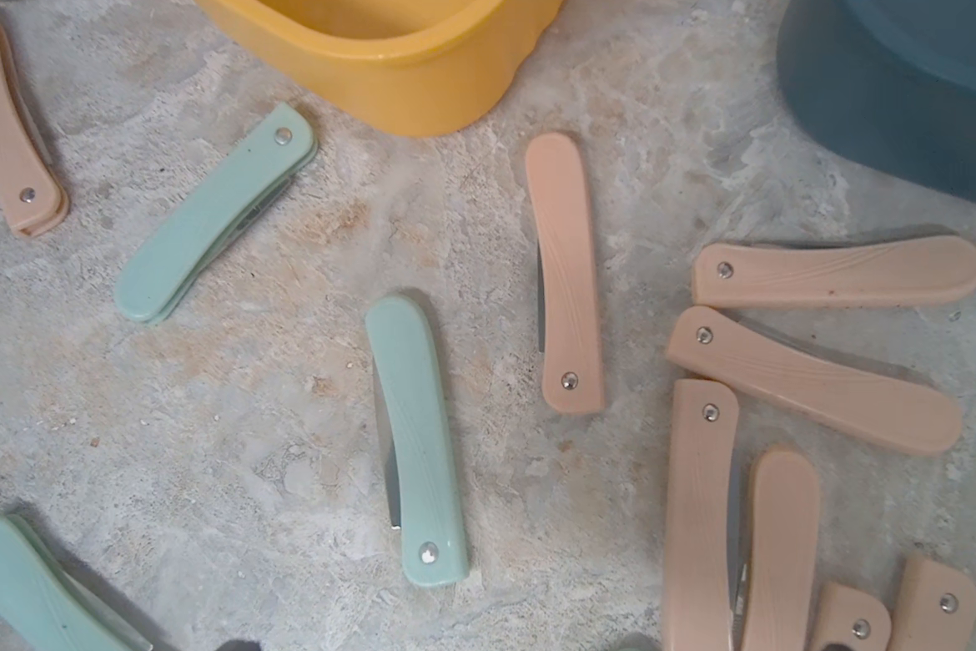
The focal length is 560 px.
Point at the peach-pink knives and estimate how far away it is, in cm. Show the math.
Location: (768, 596)
Endpoints: (745, 616), (808, 624)
Apparent size = √((808 − 745)² + (624 − 616)²) = 64 px
True size ≈ 2.0 cm
Depth = focal length × true size ÷ apparent size = 560 × 2.0 ÷ 64 = 17.5 cm
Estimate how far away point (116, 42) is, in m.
0.25
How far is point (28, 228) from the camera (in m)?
0.23
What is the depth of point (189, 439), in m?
0.22
